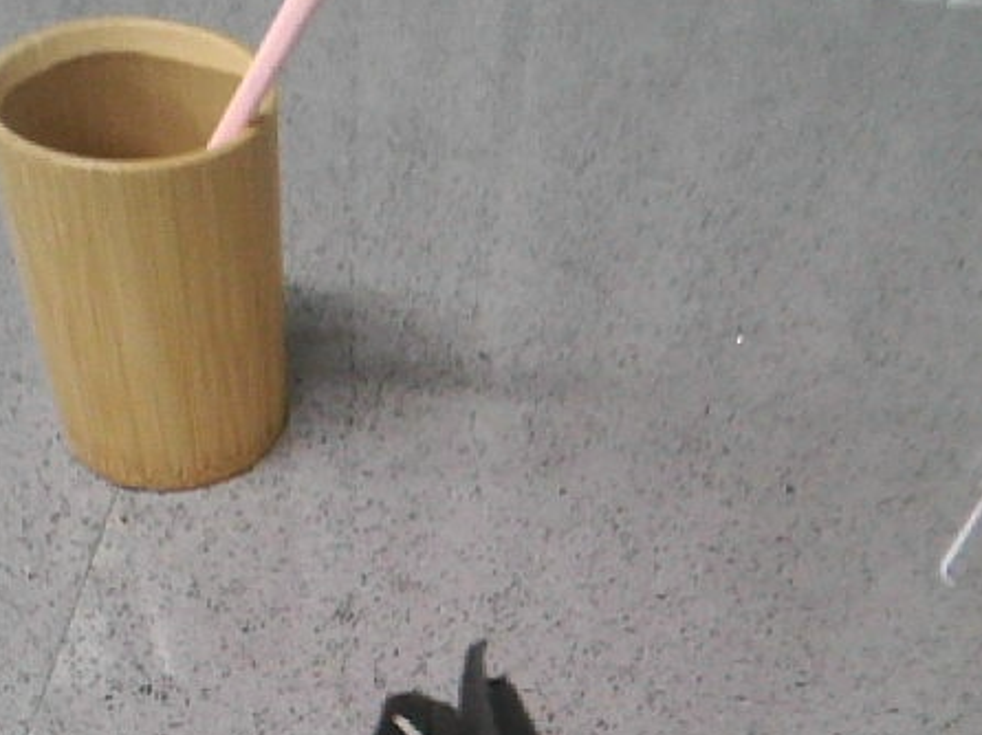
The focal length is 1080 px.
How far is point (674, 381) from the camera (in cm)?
43.0
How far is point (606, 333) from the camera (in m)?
0.447
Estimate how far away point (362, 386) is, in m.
0.417
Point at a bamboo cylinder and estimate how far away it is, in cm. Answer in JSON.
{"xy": [144, 232], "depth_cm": 29.4}
